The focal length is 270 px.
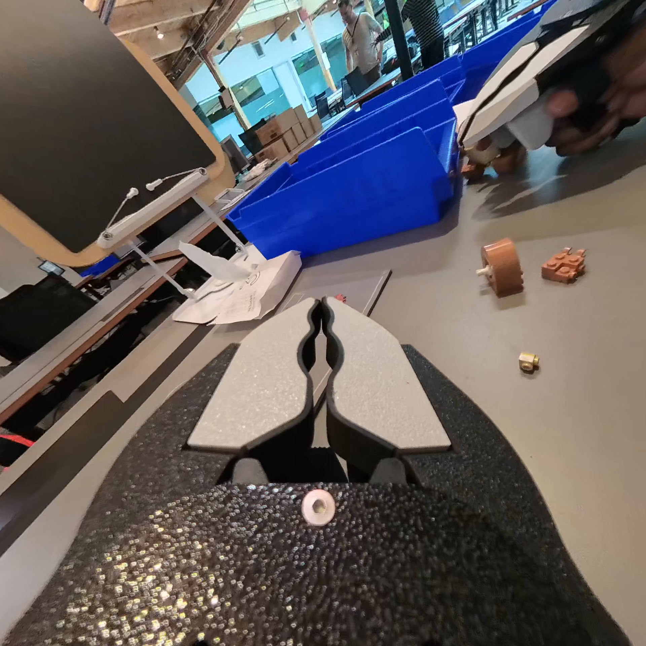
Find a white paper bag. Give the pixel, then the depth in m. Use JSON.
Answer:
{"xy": [244, 293], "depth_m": 0.364}

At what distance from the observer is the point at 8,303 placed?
6.032 ft

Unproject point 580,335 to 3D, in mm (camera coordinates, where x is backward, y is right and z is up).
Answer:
(-155, 148, -7)

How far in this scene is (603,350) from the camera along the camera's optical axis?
145 mm

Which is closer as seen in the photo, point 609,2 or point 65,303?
point 609,2

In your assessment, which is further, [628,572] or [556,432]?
[556,432]

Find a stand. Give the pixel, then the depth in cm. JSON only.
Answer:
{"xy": [87, 122], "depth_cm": 40.1}

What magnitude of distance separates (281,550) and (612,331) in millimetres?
199

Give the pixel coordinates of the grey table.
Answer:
(524,454)

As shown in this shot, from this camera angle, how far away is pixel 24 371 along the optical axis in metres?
1.44

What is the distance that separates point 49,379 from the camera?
1183 mm

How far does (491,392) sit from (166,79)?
2.149 ft

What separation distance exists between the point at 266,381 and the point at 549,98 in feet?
1.01

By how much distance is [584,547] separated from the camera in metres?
0.10

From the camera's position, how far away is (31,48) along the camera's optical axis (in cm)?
37.4

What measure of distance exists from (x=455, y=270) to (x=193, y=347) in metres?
0.34

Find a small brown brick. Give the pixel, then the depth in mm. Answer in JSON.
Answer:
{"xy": [563, 265], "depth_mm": 184}

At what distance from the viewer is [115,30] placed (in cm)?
428.9

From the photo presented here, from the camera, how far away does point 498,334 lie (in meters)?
0.18

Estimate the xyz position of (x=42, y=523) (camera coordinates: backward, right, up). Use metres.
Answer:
(-0.263, -0.272, -0.194)

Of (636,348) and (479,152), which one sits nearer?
(636,348)
